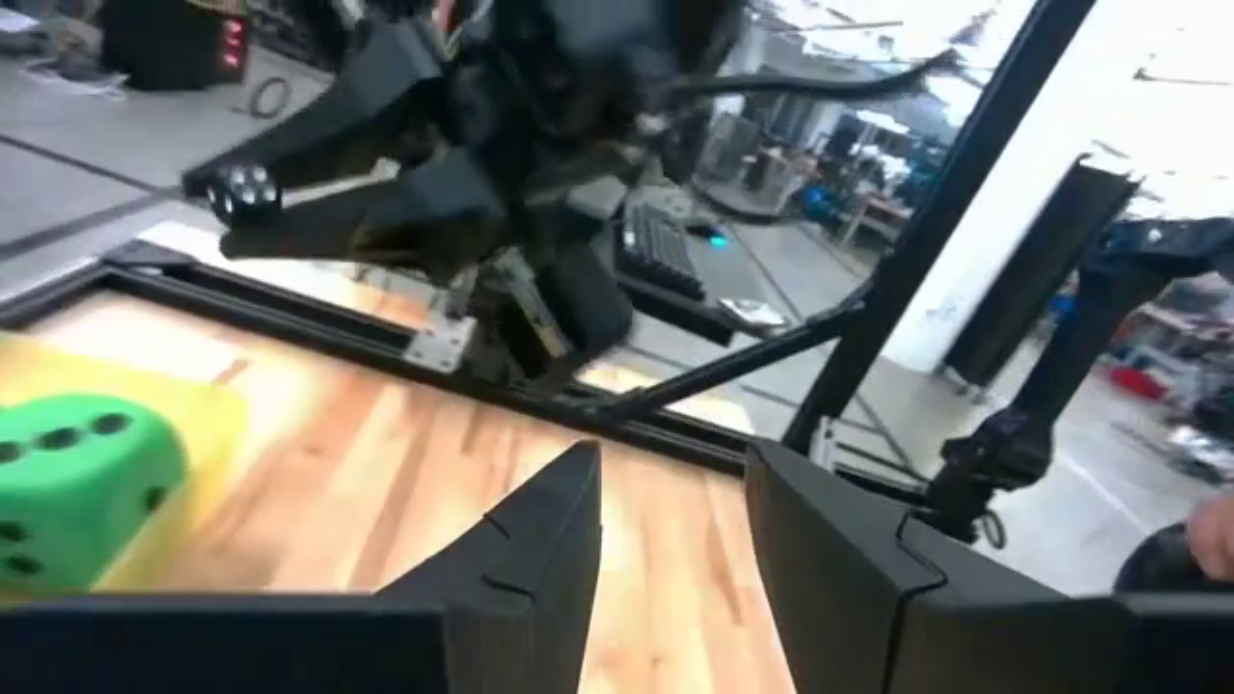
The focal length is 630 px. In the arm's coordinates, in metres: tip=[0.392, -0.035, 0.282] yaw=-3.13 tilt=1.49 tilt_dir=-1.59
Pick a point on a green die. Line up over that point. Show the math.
Green die: at (80, 480)
Where the gripper would land: below the picture
Gap right in the picture ~ -0.216 m
Gap up in the picture ~ 0.159 m
Picture right, in the arm's axes = (cos(yaw), sin(yaw)) = (cos(-3.13), sin(-3.13)) = (-1.000, -0.012)
Picture up, in the arm's axes = (-sin(yaw), cos(yaw)) = (0.012, -1.000)
Move = gap right * picture right + gap up * picture up = -0.216 * (-1.000, -0.012) + 0.159 * (0.012, -1.000) = (0.218, -0.156) m
Goal = tip + move = (0.392, -0.035) + (0.218, -0.156) = (0.610, -0.191) m
Length of the move = sqrt(0.218**2 + (-0.156)**2) = 0.268 m
Lined up before moving (within 0.02 m)? 0.268 >= 0.02, so no
